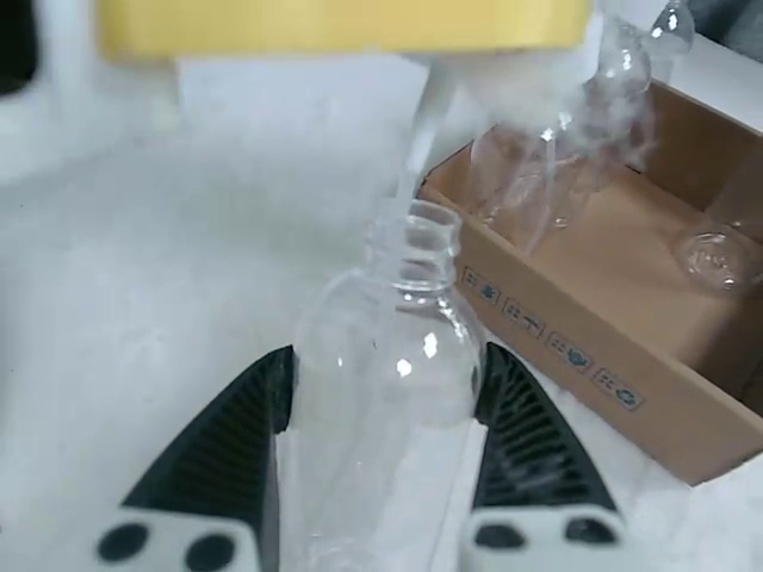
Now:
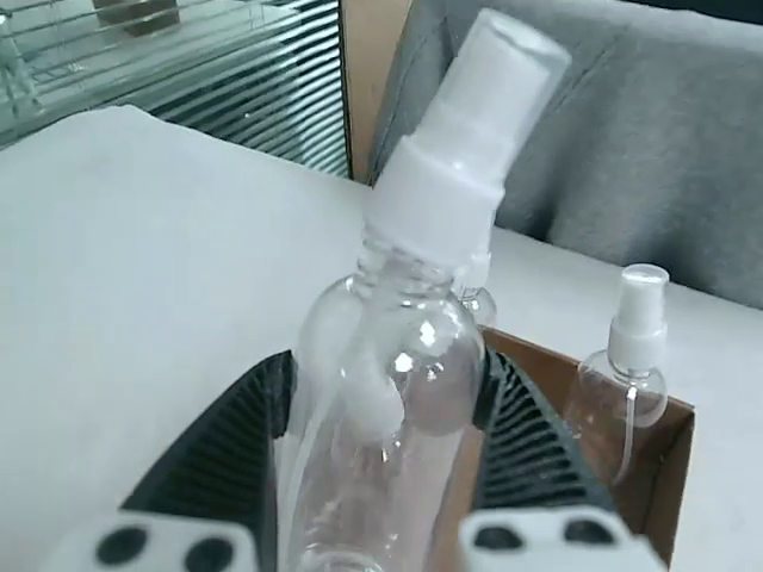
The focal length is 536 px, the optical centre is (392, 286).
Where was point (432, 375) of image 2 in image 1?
moved
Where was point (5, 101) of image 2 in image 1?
out of view
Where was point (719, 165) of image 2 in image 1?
out of view
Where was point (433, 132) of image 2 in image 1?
moved
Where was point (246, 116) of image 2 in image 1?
out of view
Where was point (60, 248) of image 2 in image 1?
out of view
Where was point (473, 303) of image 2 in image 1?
[667, 40]
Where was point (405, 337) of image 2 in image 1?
moved
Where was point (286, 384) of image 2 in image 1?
on the gripper
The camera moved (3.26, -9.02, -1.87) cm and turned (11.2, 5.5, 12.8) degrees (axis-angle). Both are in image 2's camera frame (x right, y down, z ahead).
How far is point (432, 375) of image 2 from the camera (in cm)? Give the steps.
Match in image 1: it moved, so can't triangulate
Depth by eye ~ 10.0 cm
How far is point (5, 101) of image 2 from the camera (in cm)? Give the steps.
Match in image 1: out of view, so can't triangulate
Depth by eye ~ 63.6 cm
